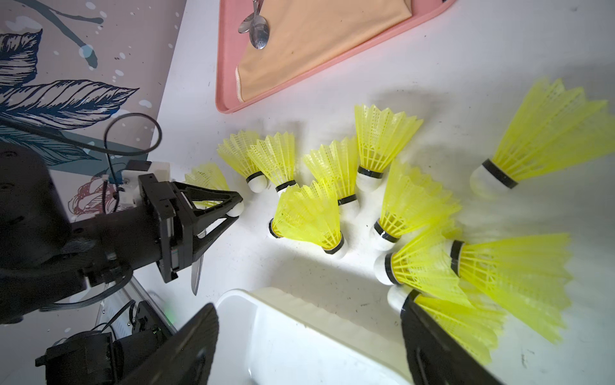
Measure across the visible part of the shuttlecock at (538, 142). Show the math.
True size: about 5.4 cm
Endpoints: (523, 100), (550, 172)
Size in the image = sqrt((550 - 523)^2 + (172 - 100)^2) = 77 px
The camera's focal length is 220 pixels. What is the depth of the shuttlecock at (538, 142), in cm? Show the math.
Depth = focal length * true size / size in the image = 220 * 5.4 / 77 = 15.4 cm
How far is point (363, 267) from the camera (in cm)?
22.7
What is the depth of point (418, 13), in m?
0.22
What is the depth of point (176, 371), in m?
0.07
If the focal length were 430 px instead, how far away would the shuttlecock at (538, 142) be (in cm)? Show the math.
Depth = focal length * true size / size in the image = 430 * 5.4 / 77 = 30.2 cm
